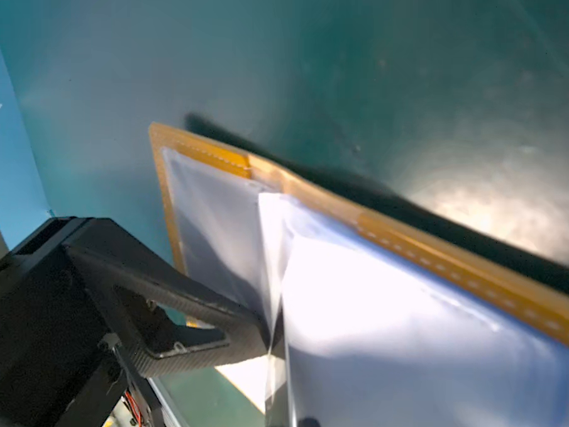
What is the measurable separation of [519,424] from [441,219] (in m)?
0.03

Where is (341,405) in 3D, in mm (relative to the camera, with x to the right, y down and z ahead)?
(14, 45, 109)

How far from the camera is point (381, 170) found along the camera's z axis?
0.280ft

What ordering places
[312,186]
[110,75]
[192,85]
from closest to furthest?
[312,186] → [192,85] → [110,75]

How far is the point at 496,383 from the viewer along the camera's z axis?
71 millimetres

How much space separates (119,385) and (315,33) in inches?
5.87

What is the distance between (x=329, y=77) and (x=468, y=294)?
48 millimetres

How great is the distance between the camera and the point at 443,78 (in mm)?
69

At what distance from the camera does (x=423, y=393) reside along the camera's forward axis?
8.5cm

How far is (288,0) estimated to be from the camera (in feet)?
0.30

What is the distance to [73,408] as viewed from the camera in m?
0.15

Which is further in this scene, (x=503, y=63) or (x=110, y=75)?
(x=110, y=75)

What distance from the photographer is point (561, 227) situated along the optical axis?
6.2 centimetres

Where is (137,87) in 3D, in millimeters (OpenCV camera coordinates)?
(-63, -51, 179)

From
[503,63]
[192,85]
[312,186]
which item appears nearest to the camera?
[503,63]

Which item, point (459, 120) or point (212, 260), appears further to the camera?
point (212, 260)

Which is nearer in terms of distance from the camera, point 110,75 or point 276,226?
point 276,226

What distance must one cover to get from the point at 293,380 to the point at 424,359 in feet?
0.17

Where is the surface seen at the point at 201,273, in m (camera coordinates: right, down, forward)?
(-0.032, 0.021, 0.161)

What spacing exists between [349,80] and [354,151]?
0.045 ft

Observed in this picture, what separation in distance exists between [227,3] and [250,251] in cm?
6.4

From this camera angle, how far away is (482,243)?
0.07 meters

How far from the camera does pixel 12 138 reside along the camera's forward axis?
59.0cm
